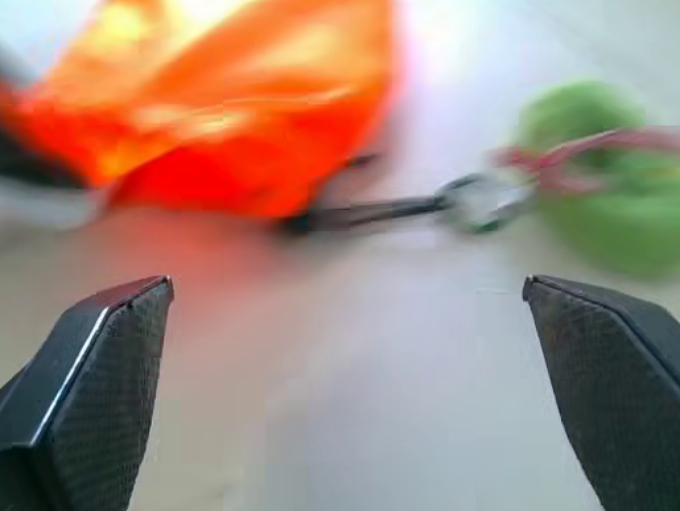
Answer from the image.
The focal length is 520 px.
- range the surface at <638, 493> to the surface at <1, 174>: 16 centimeters
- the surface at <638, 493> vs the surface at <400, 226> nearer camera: The surface at <638, 493>
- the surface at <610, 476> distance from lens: 8 centimeters
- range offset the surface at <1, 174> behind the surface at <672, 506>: 7 centimeters
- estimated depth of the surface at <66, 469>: 6 centimeters
